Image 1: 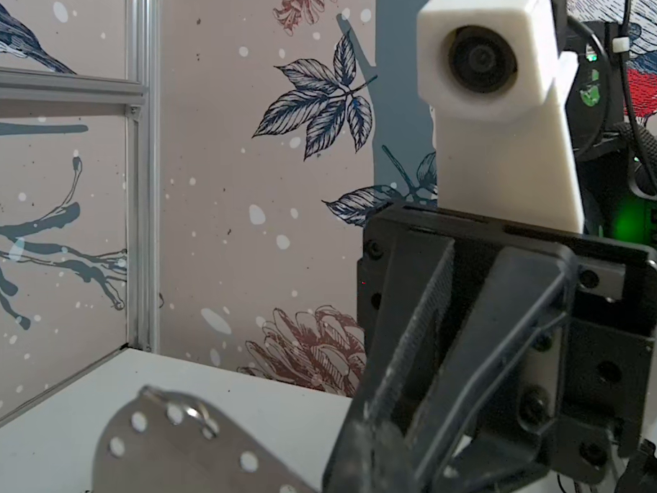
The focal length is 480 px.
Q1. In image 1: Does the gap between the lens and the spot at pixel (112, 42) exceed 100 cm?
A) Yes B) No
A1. B

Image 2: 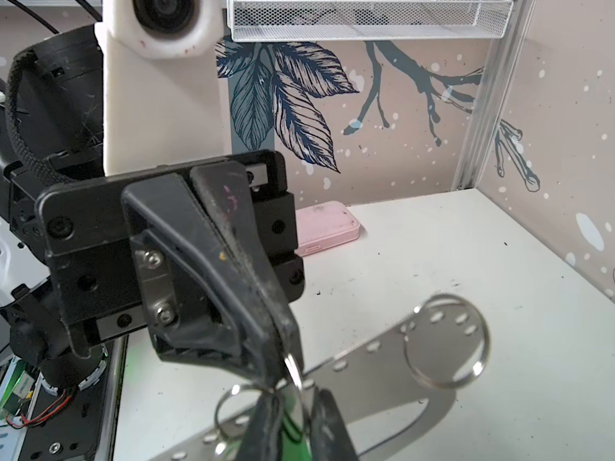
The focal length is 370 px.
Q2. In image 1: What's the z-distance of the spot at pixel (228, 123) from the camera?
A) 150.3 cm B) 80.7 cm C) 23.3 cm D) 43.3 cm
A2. B

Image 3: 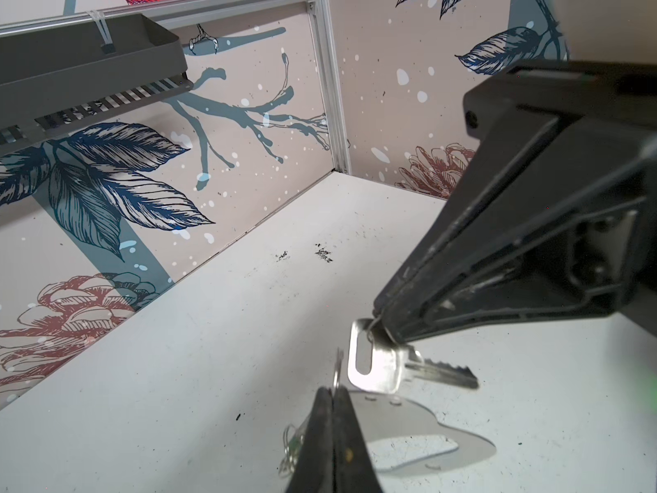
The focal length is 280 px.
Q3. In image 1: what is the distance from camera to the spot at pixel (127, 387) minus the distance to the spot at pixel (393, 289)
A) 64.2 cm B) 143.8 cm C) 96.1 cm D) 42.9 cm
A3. A

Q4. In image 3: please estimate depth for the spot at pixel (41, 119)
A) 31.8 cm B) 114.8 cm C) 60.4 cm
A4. A

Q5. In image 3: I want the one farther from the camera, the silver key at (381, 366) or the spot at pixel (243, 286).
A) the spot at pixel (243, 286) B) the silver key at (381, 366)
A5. A

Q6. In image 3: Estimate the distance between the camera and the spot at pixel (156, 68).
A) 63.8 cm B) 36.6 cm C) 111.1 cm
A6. B

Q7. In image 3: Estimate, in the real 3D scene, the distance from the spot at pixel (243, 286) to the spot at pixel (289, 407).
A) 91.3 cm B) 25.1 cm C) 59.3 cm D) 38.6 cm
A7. B

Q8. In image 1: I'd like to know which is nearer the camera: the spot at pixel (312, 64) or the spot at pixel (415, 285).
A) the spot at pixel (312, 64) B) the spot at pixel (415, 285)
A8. B

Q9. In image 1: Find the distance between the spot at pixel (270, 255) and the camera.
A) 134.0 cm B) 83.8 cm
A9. B

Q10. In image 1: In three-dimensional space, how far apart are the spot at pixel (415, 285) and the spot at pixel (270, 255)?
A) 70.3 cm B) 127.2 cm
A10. A

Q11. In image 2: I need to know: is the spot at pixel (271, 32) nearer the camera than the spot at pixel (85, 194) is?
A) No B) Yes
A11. A

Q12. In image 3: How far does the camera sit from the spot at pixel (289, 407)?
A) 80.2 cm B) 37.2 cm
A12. B

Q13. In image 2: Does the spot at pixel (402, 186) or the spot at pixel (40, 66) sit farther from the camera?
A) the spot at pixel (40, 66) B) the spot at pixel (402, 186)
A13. B

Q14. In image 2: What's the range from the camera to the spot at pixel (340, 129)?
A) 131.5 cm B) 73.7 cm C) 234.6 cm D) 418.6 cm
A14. B

